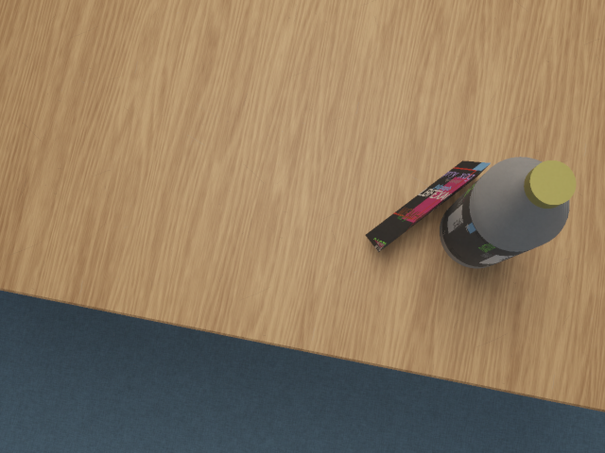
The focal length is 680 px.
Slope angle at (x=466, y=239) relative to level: 90°
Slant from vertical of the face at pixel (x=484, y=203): 27°
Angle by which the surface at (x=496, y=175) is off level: 63°
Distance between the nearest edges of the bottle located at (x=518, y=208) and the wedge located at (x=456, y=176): 0.7 cm
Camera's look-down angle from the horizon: 81°
